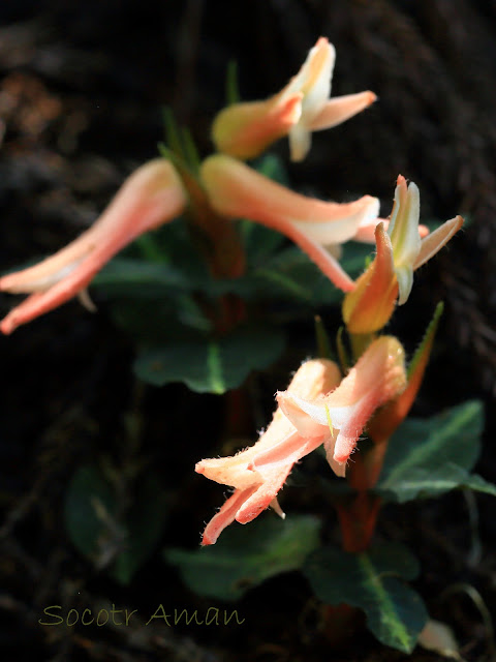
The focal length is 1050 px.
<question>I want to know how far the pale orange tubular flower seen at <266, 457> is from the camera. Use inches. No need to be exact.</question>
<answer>Approximately 4 inches.</answer>
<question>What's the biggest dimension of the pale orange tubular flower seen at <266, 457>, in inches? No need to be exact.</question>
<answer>About 1 inch, I think.</answer>
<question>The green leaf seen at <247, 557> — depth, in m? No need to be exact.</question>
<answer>The depth is 0.15 metres.</answer>
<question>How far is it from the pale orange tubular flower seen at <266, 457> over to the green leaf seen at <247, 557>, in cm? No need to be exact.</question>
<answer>approx 4 centimetres</answer>
